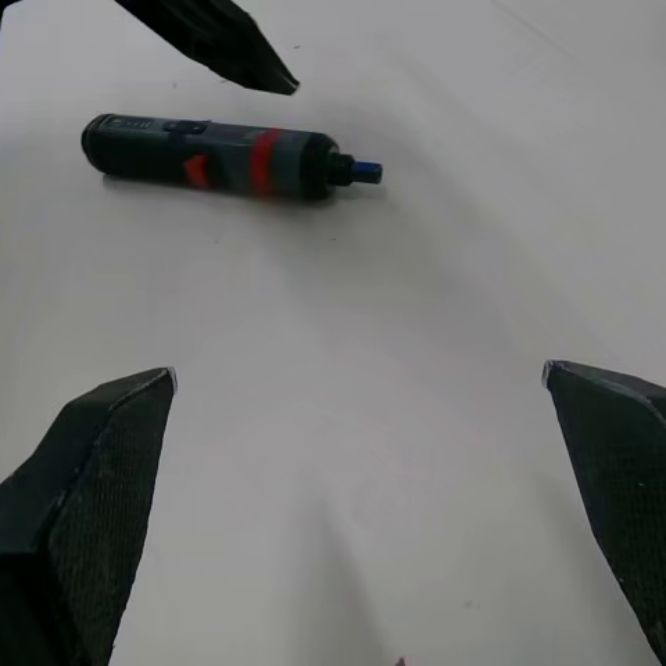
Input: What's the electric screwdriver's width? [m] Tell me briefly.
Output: I'd put it at 0.033 m.
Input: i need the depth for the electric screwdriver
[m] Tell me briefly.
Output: 0.278 m from the camera.
